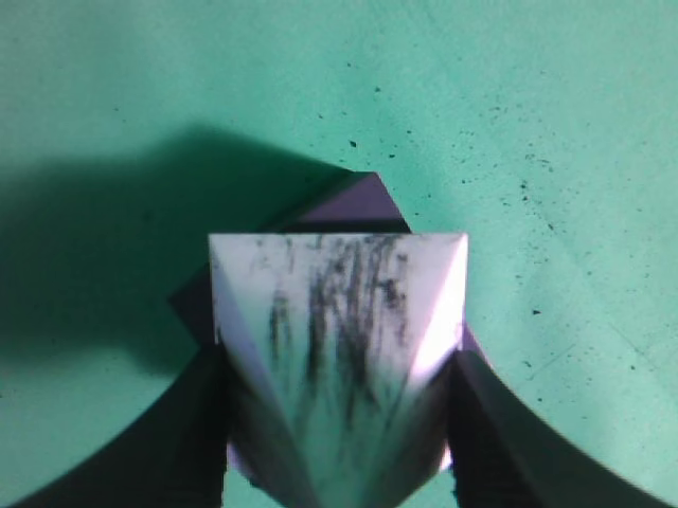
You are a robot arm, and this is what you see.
(1) At which pixel can you see a cube, and how far away, in centimeters?
Solution: (360, 202), 14 centimeters
(2) How far does the camera sit from the spot at (72, 233) (centimeters)? Roughly is fine. Just the number.
Solution: 18
(3) what depth is the spot at (561, 441) at
Use centimeters. Roughly is fine. Just the number.
Solution: 8
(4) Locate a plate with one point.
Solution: Not found
